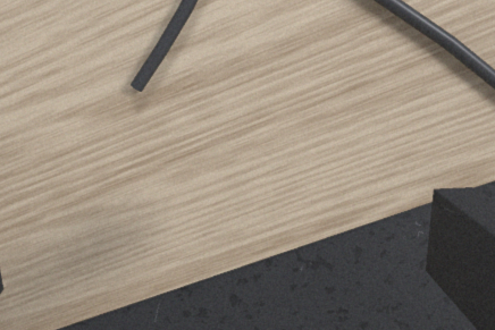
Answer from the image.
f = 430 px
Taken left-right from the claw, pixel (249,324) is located 0.02 m to the right.
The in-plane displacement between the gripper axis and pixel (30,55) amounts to 0.08 m to the left and 0.04 m up.
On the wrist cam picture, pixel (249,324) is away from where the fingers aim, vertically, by 0.10 m down.
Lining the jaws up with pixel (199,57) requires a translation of 0.00 m to the left and 0.04 m up.
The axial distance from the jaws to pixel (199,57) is 0.09 m.
